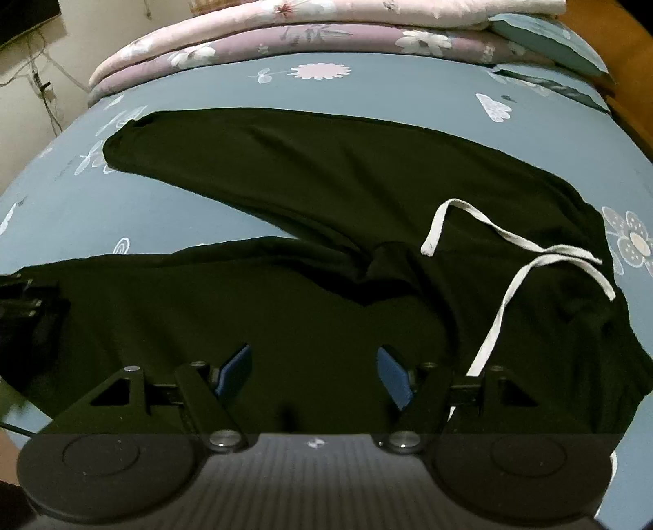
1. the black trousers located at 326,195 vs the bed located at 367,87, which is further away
bed
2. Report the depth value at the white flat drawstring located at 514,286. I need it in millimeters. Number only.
213
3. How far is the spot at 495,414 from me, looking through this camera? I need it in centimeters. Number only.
6.0
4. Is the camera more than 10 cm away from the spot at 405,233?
yes
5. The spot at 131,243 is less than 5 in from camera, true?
no
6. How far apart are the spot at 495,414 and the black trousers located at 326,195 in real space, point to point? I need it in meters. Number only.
0.291
